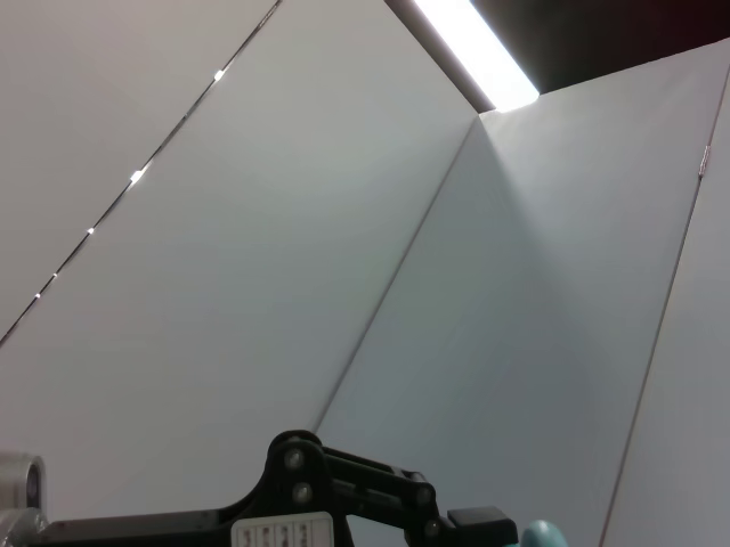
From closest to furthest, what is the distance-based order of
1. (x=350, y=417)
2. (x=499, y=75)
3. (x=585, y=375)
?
(x=585, y=375) < (x=350, y=417) < (x=499, y=75)

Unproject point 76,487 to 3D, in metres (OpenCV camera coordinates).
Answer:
(-0.295, 0.212, 0.696)

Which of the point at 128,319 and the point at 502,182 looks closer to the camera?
the point at 128,319

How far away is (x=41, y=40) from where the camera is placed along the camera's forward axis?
0.725 metres

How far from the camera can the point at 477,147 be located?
1.055m

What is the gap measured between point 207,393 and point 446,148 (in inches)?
20.85

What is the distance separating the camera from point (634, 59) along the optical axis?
2728mm

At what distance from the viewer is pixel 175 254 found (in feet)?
2.601

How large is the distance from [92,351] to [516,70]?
2524 millimetres

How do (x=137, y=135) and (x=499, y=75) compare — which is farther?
(x=499, y=75)

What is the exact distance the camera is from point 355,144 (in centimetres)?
96.8

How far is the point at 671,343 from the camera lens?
2.031 feet

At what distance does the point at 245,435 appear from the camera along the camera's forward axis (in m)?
0.817

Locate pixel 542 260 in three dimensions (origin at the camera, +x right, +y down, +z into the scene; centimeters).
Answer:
(19.7, -1.7, 80.3)

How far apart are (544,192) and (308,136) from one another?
1.040 ft

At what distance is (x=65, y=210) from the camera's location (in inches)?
28.43

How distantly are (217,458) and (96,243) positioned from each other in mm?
275

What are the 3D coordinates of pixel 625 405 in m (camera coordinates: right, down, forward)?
(0.222, 0.114, 0.613)

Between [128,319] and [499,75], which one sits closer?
[128,319]

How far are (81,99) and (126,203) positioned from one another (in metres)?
0.117

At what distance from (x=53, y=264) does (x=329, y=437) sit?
377 mm

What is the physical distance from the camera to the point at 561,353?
0.699 metres

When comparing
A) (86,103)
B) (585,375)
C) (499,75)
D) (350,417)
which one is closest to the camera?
(585,375)
